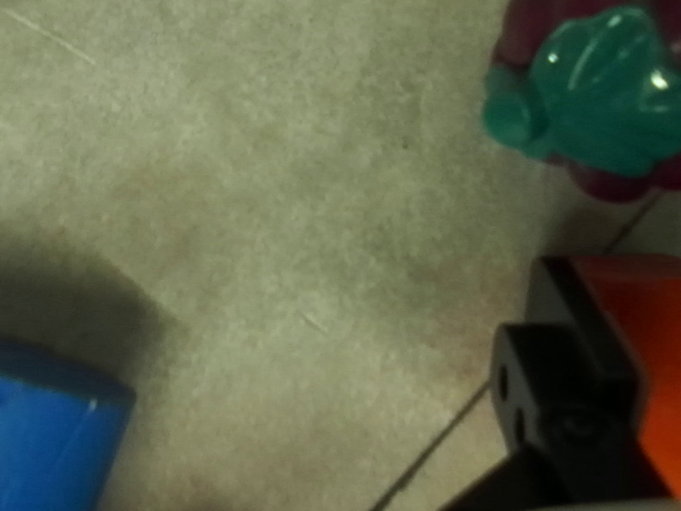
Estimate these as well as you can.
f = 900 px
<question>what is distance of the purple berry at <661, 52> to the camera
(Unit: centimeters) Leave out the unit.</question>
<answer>14</answer>
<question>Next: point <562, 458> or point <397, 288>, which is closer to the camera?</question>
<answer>point <562, 458></answer>
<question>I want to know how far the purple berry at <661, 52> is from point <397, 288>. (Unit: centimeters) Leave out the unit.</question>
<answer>7</answer>
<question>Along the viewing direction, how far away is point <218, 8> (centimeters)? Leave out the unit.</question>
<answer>17</answer>
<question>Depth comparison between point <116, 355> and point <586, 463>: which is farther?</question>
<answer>point <116, 355></answer>
